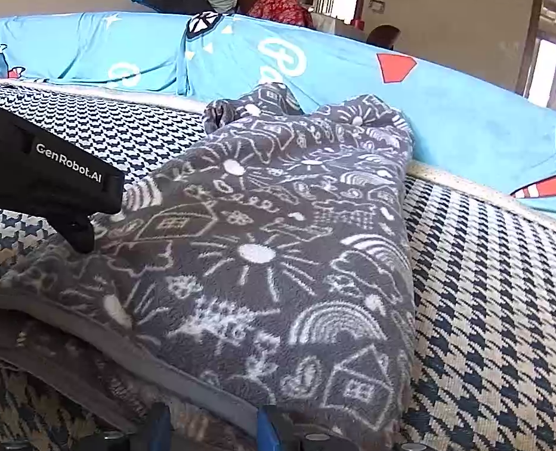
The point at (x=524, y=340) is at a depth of 26.1 cm.
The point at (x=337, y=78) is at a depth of 64.8 cm.
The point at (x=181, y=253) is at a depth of 20.9 cm.
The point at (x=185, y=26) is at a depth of 71.4 cm.
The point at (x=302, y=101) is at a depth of 66.4 cm.
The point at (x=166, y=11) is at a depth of 205.9 cm.
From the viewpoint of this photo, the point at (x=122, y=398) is 15.4 cm away.
